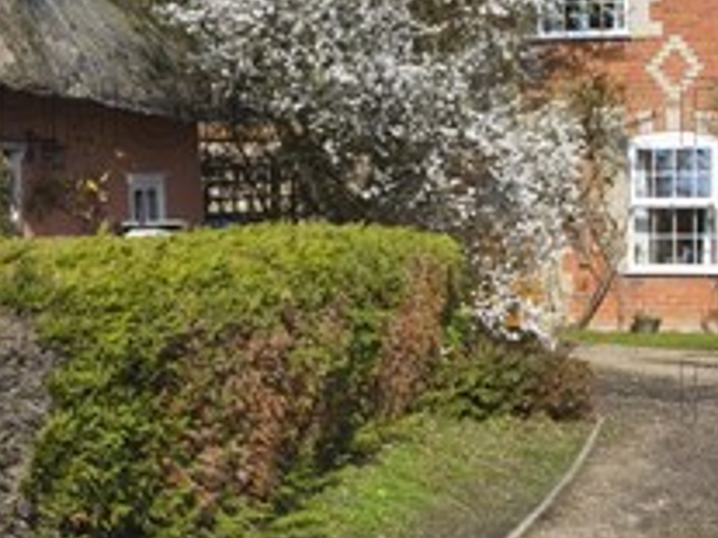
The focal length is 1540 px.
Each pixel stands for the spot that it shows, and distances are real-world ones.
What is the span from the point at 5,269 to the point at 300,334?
2.43 meters

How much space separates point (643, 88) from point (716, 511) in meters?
12.2

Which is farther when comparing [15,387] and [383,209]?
[383,209]

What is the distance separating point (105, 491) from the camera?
6340 millimetres

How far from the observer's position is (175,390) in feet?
22.6

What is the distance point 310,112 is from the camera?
45.6 ft

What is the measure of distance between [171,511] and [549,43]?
51.5ft

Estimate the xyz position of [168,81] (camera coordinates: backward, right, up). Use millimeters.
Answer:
(-13557, -1691, 1661)

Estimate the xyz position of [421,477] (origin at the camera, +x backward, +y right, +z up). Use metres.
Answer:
(-10.14, 0.40, -1.35)

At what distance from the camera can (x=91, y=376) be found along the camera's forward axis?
6104 mm

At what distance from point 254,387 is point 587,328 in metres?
14.8

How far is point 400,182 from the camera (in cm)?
1418

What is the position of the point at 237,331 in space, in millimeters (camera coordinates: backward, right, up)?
(-7539, -593, -302)

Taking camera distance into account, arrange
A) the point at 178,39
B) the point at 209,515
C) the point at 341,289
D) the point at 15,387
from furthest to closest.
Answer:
1. the point at 178,39
2. the point at 341,289
3. the point at 209,515
4. the point at 15,387

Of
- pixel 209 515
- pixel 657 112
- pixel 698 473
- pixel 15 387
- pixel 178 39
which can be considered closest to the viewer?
pixel 15 387

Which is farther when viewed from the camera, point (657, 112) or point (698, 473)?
point (657, 112)

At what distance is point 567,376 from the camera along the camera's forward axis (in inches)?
523

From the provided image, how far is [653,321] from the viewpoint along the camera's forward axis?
70.8ft

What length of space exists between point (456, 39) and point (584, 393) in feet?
11.9

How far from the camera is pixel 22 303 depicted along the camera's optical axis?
6093mm

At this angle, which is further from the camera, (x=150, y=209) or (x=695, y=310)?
(x=695, y=310)

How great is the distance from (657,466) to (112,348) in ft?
21.3

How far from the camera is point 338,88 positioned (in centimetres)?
1331
